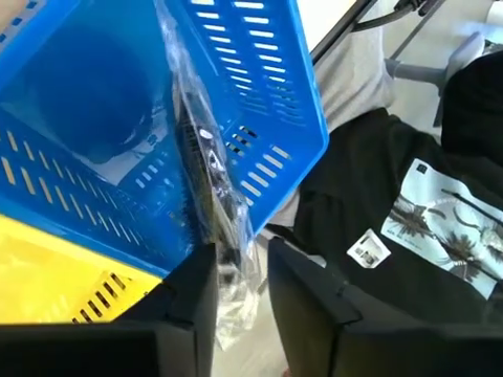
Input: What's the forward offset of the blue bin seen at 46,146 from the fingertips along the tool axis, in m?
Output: 0.040
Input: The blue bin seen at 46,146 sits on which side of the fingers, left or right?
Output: left
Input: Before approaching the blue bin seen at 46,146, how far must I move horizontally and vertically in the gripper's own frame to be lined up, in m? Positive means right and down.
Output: -0.077, -0.026
